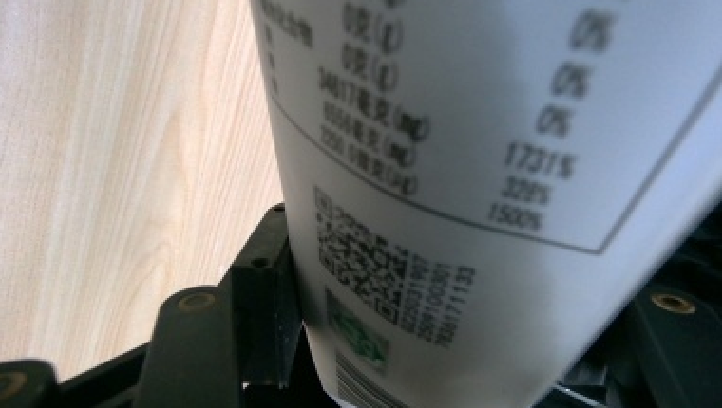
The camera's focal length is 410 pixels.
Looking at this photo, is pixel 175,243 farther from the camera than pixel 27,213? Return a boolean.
True
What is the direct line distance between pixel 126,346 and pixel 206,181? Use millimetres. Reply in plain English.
The 3D distance between pixel 126,346 and pixel 206,181 comes to 103 millimeters.
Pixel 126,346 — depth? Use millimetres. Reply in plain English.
Pixel 126,346 sits 233 millimeters from the camera.
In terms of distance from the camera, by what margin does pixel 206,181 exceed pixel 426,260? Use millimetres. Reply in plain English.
Depth-wise, pixel 206,181 exceeds pixel 426,260 by 191 millimeters.
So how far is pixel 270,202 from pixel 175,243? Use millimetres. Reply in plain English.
A straight line from pixel 270,202 to pixel 175,243 would be 107 millimeters long.
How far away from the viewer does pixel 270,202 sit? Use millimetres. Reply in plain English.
The image puts pixel 270,202 at a depth of 339 millimeters.
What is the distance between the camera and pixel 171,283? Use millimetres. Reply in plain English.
The range from the camera to pixel 171,283 is 252 millimeters.
